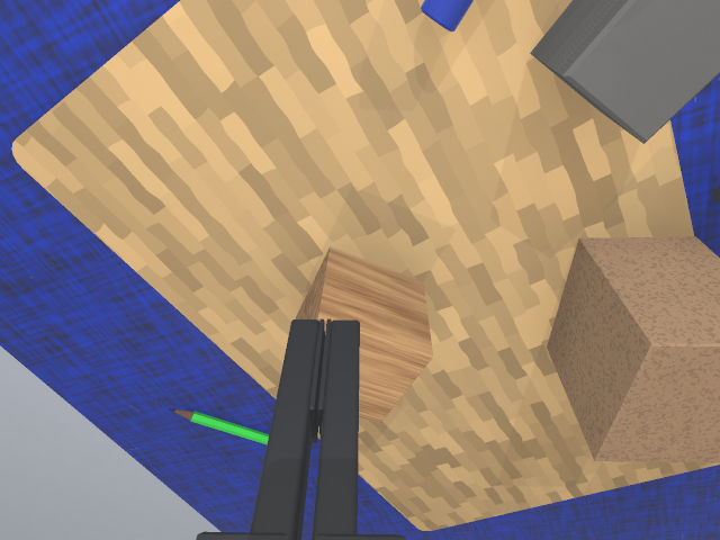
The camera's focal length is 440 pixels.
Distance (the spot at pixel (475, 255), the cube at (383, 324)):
7.5 cm
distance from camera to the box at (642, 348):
18.9 cm
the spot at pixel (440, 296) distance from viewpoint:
27.9 cm
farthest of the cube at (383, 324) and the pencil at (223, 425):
the pencil
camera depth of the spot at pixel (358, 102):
21.1 cm
